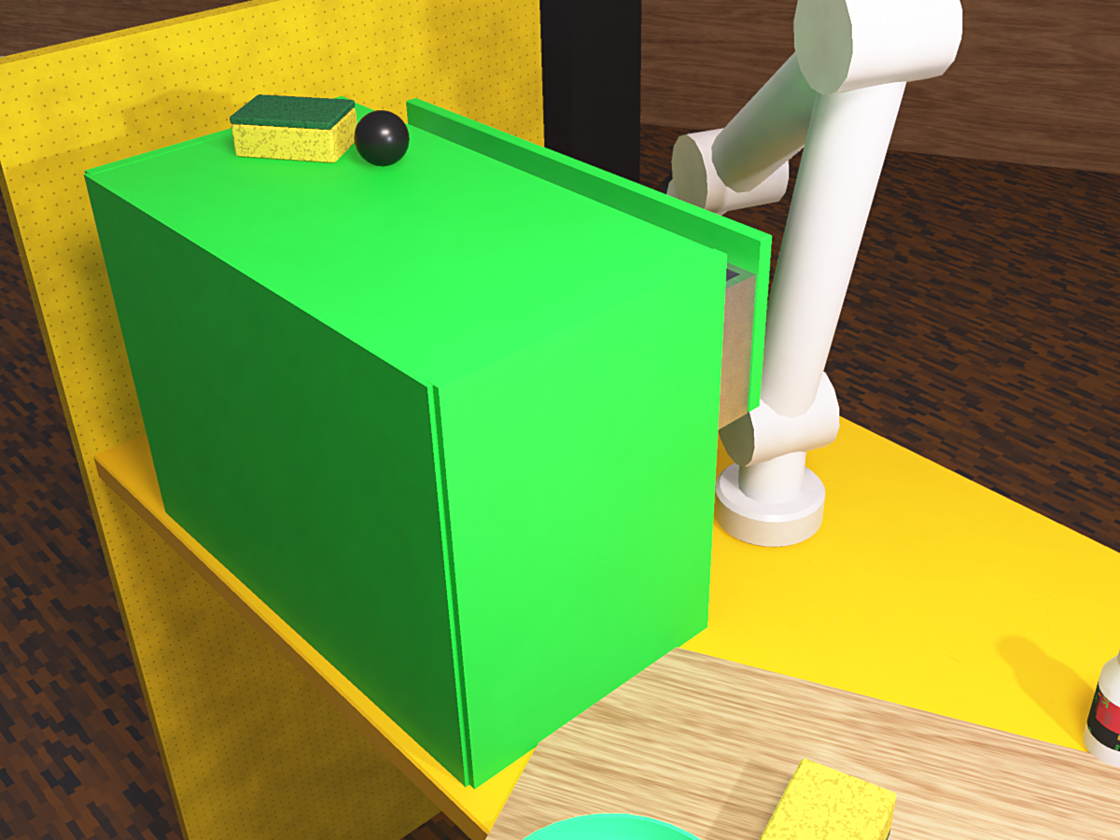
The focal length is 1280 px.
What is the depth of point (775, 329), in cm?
100.7
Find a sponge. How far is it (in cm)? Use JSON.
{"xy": [294, 128], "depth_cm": 100.0}
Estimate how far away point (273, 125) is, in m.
1.00
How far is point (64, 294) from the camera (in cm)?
117.9
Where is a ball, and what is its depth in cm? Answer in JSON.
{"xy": [382, 138], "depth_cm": 97.3}
